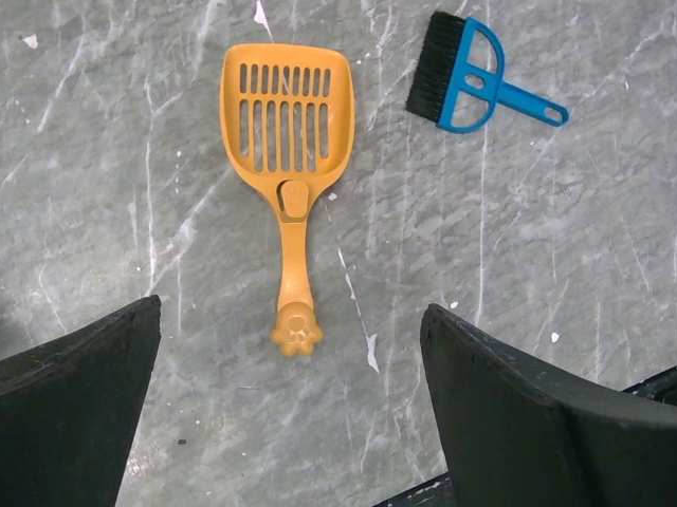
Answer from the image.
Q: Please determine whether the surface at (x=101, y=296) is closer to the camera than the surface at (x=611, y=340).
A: Yes
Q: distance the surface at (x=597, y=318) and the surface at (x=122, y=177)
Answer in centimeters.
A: 44.1
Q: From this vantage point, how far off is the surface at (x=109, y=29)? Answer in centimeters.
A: 34.4
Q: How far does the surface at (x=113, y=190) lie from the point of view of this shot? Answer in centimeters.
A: 33.7
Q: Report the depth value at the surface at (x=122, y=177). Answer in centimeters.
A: 34.0
